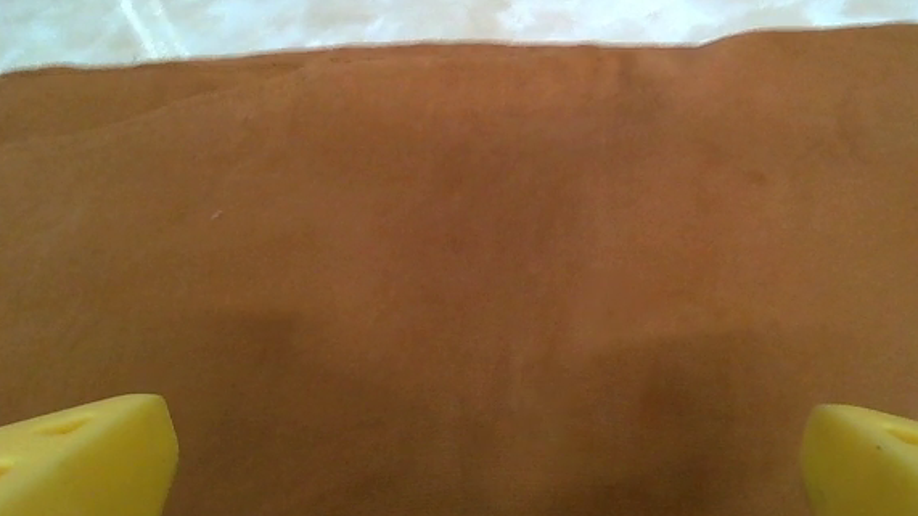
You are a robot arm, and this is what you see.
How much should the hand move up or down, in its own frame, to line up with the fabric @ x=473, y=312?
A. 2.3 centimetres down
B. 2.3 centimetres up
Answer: A. 2.3 centimetres down
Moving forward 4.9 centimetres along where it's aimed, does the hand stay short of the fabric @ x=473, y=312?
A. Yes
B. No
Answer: A. Yes
